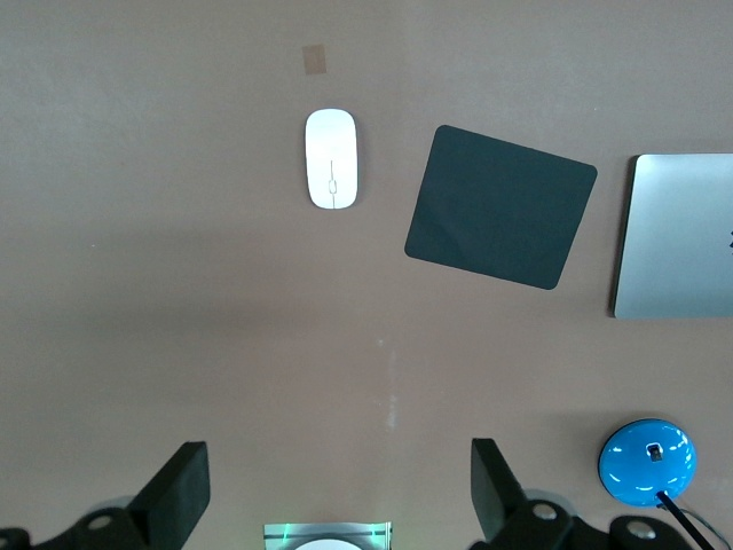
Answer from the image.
> Which direction, right or left, would a robot push the laptop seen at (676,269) to get it to the mouse?
left
> In the photo, compared with the laptop, is the mouse down or up?
up
> Does the mouse have a width above 3 centimetres? Reply YES or NO.
YES
